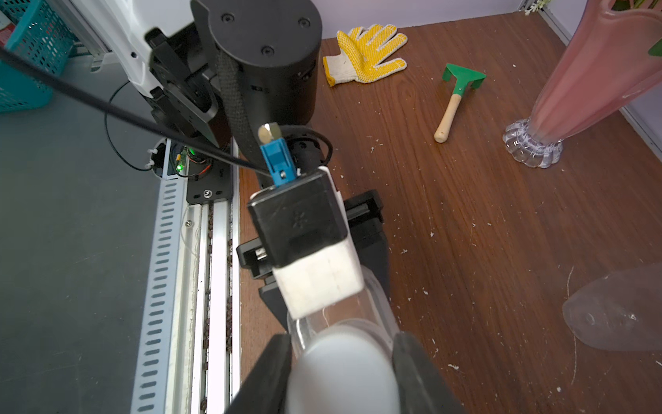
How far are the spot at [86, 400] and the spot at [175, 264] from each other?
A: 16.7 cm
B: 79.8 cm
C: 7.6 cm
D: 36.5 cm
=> A: 16.7 cm
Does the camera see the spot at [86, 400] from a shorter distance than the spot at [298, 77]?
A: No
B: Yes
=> A: No
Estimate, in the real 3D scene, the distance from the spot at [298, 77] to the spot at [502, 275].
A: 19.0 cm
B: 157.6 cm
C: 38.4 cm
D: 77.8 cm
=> C: 38.4 cm
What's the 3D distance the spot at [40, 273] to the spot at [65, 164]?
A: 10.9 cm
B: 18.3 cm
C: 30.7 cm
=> B: 18.3 cm
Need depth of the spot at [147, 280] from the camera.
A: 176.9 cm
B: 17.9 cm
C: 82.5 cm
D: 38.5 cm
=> D: 38.5 cm
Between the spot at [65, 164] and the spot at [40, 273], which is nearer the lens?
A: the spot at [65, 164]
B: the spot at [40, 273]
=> B: the spot at [40, 273]
